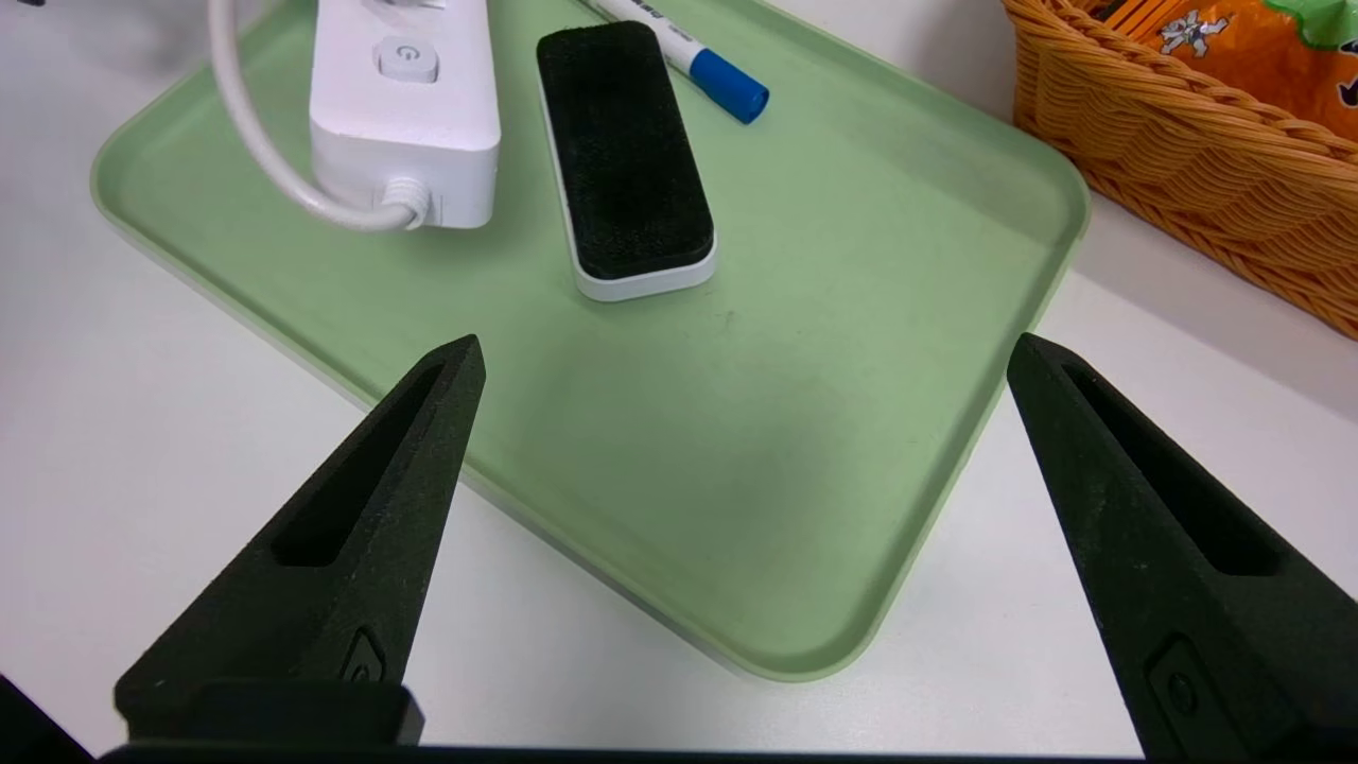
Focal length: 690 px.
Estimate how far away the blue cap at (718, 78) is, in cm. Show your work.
True span: about 4.1 cm
Edges: (693, 59), (762, 111)
Span in pixels = sqrt((762 - 693)^2 + (111 - 59)^2) = 86 px
Distance = focal length * true span / span in pixels = 690 * 4.1 / 86 = 32.9 cm
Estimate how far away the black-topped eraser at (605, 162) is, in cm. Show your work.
True span: about 5.5 cm
Edges: (557, 172), (689, 146)
Span in pixels = sqrt((689 - 557)^2 + (172 - 146)^2) = 135 px
Distance = focal length * true span / span in pixels = 690 * 5.5 / 135 = 28.1 cm
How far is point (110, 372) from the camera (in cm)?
27.8
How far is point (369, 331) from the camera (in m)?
0.284
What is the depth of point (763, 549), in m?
0.257
